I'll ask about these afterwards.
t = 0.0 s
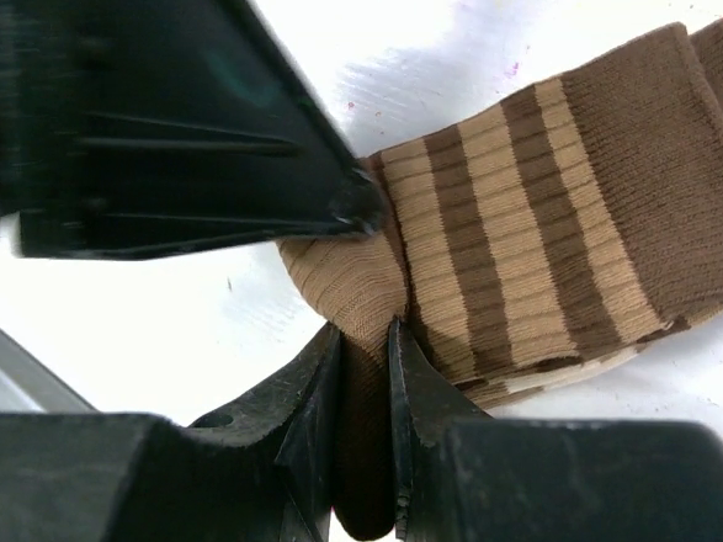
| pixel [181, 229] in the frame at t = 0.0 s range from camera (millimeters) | 113 |
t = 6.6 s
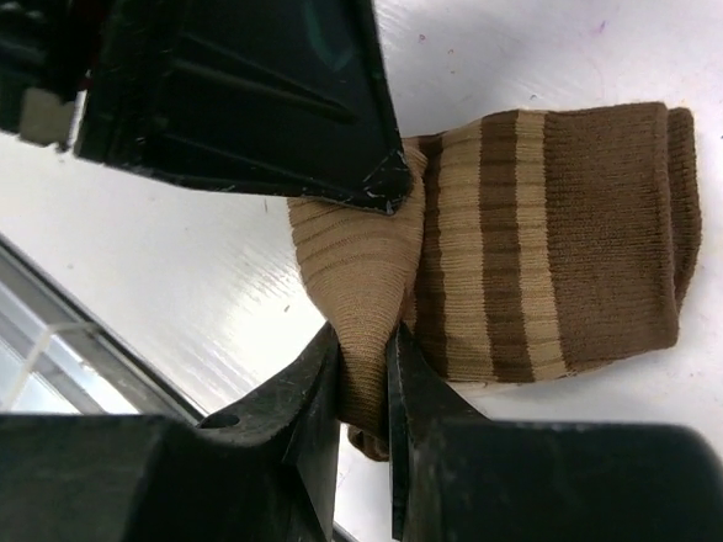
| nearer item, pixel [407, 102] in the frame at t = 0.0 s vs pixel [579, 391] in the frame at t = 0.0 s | pixel [579, 391] in the frame at t = 0.0 s |
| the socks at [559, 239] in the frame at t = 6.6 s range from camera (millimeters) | 133 |
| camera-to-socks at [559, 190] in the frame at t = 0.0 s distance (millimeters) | 128 |
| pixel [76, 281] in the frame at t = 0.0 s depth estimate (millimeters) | 227 |
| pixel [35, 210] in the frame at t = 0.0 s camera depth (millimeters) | 90 |
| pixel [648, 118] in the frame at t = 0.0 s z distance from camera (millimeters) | 119 |
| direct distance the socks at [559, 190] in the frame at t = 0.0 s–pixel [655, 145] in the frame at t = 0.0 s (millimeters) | 25 |
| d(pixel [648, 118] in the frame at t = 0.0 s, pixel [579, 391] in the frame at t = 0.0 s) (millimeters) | 76 |
